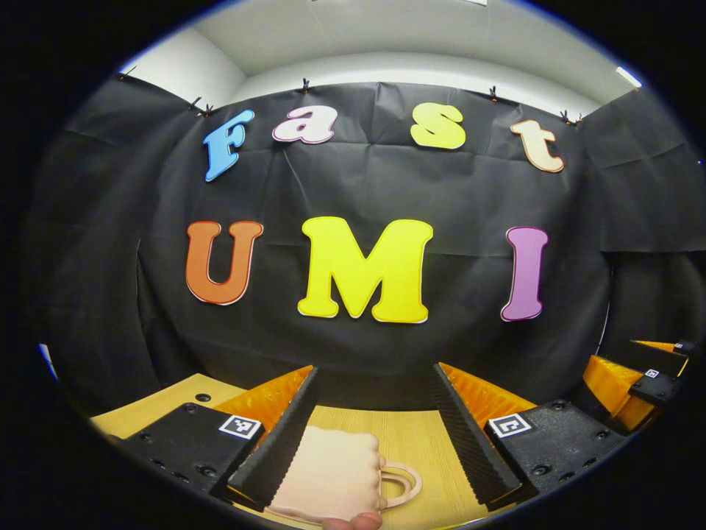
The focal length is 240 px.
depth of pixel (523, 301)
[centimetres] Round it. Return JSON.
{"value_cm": 50}

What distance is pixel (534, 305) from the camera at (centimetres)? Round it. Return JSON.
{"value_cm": 49}

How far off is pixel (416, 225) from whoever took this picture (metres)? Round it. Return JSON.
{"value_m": 0.55}

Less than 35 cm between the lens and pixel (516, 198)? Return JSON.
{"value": false}

